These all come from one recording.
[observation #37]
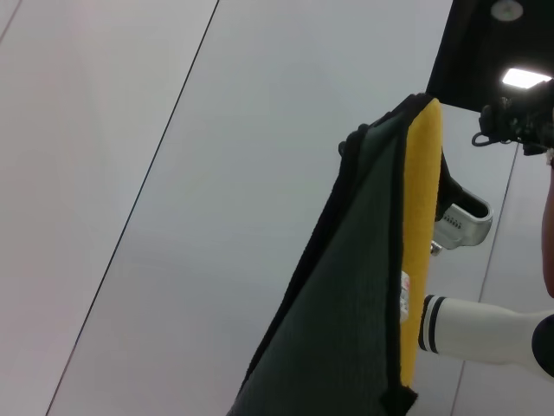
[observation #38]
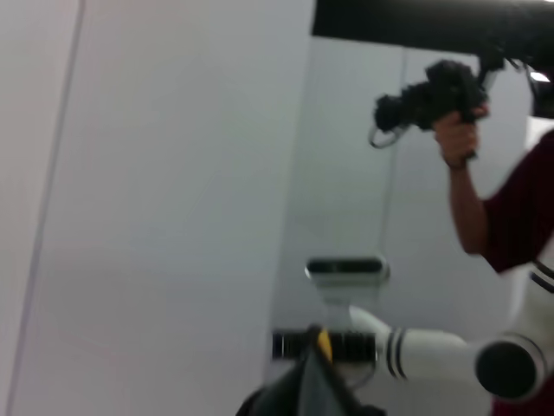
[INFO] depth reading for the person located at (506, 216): 965 mm
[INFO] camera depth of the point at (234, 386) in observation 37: 727 mm
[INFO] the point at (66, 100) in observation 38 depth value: 836 mm
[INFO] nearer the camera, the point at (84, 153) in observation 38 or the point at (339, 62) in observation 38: The point at (84, 153) in observation 38
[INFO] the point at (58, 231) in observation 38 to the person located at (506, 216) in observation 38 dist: 768 mm
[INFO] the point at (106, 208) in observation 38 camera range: 829 mm
